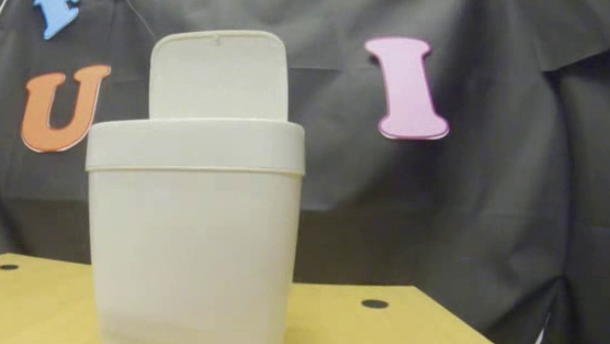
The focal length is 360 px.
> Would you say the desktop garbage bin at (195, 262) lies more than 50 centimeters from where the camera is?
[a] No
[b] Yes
a
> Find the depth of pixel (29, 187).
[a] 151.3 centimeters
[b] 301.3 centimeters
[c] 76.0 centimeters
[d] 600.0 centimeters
c
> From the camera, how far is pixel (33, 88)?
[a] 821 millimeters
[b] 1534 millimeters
a
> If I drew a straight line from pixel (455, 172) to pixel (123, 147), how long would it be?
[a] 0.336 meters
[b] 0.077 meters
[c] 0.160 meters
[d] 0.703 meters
d
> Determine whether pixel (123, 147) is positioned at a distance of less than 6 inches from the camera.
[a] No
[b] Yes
a
